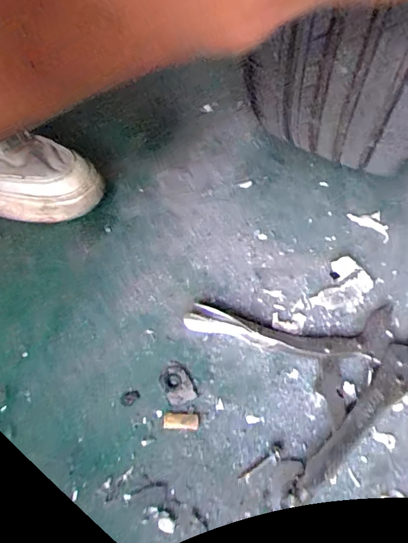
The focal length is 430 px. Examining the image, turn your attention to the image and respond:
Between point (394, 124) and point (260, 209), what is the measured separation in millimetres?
182

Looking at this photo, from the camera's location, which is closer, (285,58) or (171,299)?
(285,58)

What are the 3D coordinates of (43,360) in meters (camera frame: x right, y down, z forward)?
(-0.134, 0.074, 0.360)

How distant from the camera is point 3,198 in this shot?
44.5cm

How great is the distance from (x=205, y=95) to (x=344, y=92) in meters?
0.342

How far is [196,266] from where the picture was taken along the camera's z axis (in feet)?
1.428

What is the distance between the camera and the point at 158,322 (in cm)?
39.1

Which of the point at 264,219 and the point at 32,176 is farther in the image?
the point at 264,219

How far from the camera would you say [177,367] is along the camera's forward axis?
35.7 cm

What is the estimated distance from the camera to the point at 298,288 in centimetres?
42.6

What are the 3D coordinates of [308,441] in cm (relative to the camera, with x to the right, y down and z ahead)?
(7.9, 12.8, 32.7)

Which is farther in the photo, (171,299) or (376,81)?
(171,299)

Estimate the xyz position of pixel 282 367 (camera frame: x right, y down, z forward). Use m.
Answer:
(0.067, 0.082, 0.367)

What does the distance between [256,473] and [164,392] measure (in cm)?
9.1

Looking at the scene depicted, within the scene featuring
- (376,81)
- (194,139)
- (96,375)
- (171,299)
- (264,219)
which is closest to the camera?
(376,81)

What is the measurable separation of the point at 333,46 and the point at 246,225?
0.207 metres

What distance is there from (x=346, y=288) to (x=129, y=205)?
0.820ft

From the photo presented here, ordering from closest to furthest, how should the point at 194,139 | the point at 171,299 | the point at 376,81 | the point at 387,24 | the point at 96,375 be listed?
1. the point at 387,24
2. the point at 376,81
3. the point at 96,375
4. the point at 171,299
5. the point at 194,139

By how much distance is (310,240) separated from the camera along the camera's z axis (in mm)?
477

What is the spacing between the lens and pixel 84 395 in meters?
0.342

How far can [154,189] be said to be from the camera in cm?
51.2

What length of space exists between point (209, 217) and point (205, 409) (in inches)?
8.91

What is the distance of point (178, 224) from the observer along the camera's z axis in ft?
1.556
